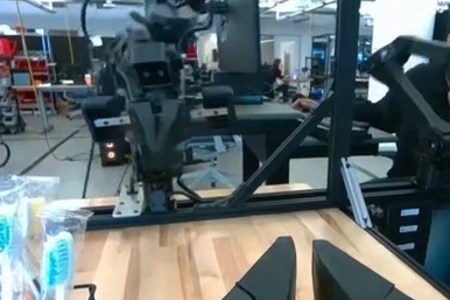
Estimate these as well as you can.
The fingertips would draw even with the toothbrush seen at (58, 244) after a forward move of 3.7 inches.
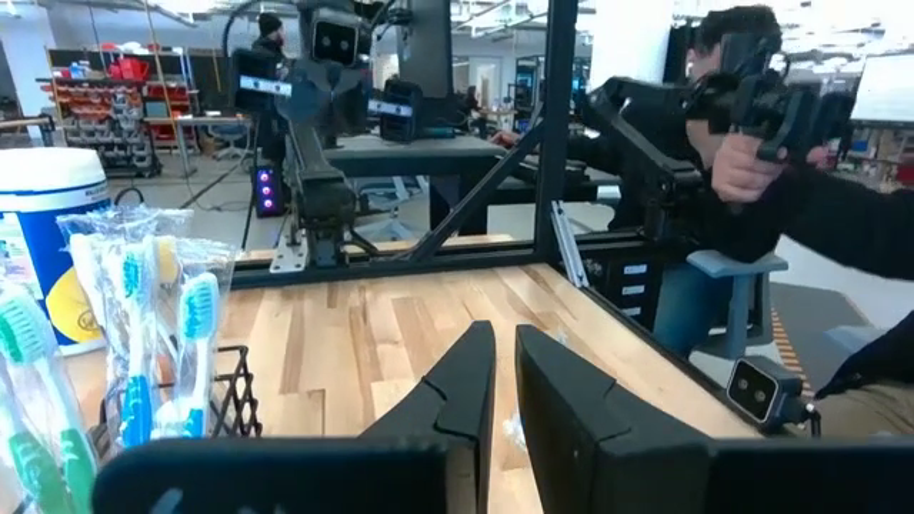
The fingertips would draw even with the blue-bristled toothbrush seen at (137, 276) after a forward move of 4.3 inches.
